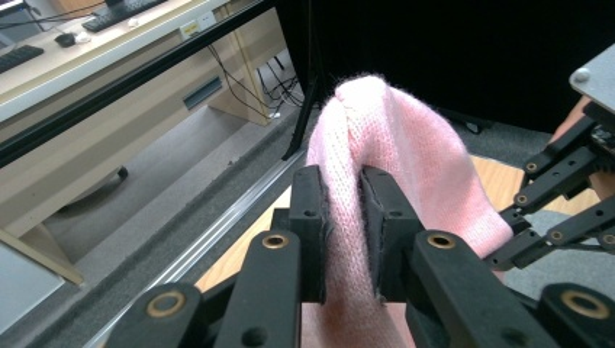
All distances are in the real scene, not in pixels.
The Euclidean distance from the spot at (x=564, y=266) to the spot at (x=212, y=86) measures 144.3cm.
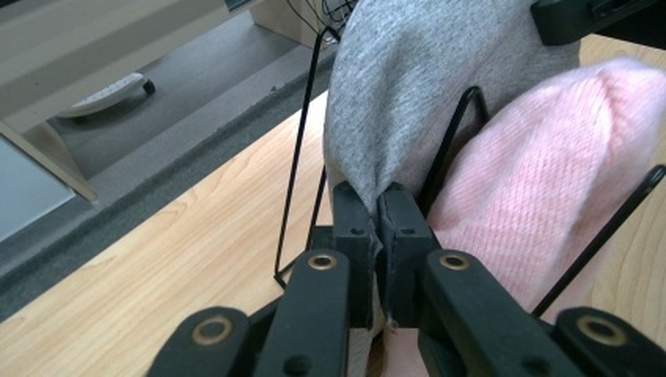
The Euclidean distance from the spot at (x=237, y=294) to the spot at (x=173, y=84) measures 162.2cm.
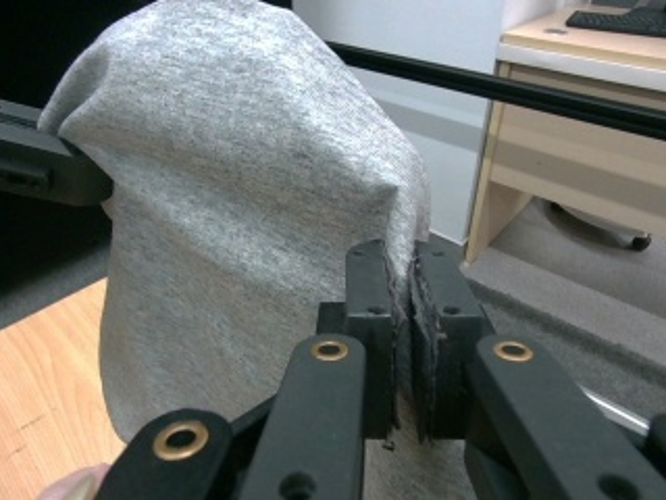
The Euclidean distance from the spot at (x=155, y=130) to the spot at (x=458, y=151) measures 131.0cm.
